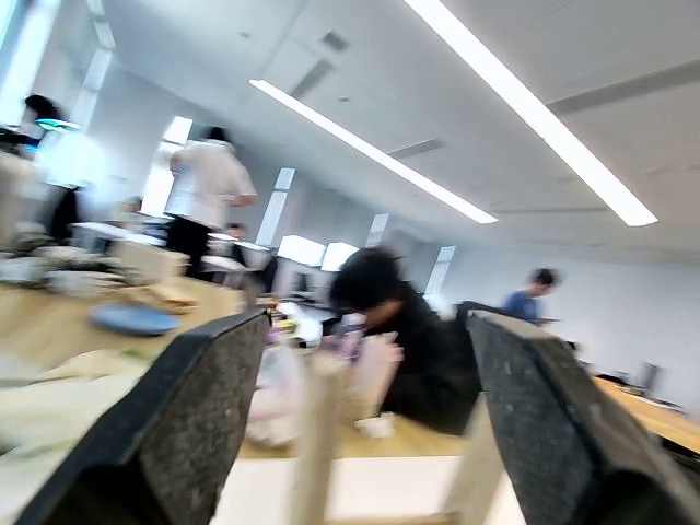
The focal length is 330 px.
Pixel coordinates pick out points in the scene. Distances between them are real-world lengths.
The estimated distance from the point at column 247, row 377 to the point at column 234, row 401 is 8 mm.
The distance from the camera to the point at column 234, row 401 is 76 mm.
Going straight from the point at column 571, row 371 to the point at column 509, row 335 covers 15 mm.
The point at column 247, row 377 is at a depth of 84 mm.
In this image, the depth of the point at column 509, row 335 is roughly 74 mm.
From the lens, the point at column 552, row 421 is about 57 mm away.
